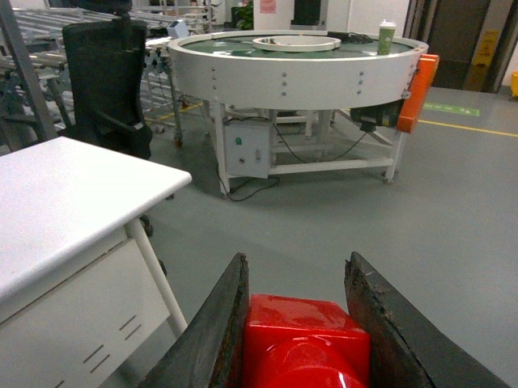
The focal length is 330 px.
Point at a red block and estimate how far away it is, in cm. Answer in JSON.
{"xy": [303, 335], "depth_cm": 7.5}
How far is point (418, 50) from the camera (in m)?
1.84
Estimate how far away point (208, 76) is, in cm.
169.5
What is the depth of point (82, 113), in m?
1.39
